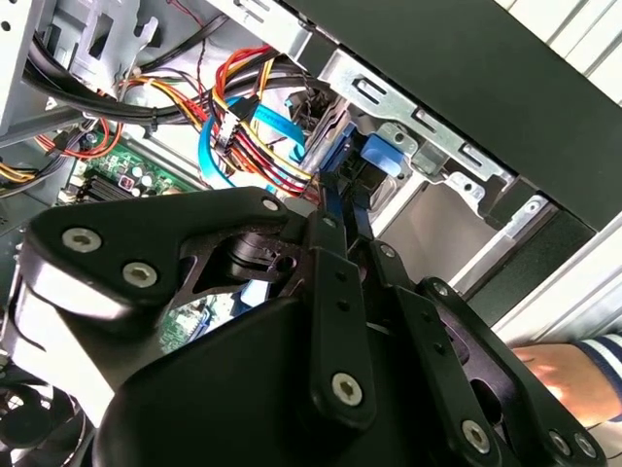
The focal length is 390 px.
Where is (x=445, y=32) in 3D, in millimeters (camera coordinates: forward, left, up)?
(122, -43, 64)

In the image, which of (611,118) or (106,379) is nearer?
(106,379)

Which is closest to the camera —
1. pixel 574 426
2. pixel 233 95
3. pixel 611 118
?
pixel 574 426

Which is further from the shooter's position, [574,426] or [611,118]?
[611,118]

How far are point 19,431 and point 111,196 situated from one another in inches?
8.08

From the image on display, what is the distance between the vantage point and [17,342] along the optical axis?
0.075m

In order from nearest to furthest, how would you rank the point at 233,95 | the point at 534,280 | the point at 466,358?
the point at 466,358
the point at 534,280
the point at 233,95

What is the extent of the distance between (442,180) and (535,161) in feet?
0.113

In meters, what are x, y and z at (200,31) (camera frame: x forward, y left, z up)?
(0.276, 0.079, 0.144)

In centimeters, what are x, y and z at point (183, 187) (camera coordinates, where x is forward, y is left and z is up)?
(31.9, 10.5, 3.7)

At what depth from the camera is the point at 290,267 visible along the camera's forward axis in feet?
0.386

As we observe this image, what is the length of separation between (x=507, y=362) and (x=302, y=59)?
0.370 feet

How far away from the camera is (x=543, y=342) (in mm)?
396

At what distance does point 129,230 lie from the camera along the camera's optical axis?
0.078 m

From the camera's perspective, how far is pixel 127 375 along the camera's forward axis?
0.065 metres

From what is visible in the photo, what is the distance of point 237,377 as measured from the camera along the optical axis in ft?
0.215

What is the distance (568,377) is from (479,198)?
0.317m

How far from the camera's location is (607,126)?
132 millimetres

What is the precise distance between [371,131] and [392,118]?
0.015 metres

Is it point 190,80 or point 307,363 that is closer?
point 307,363

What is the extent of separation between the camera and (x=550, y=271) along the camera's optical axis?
156 mm

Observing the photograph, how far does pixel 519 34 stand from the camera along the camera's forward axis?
121 millimetres

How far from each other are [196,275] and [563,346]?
1.404 feet
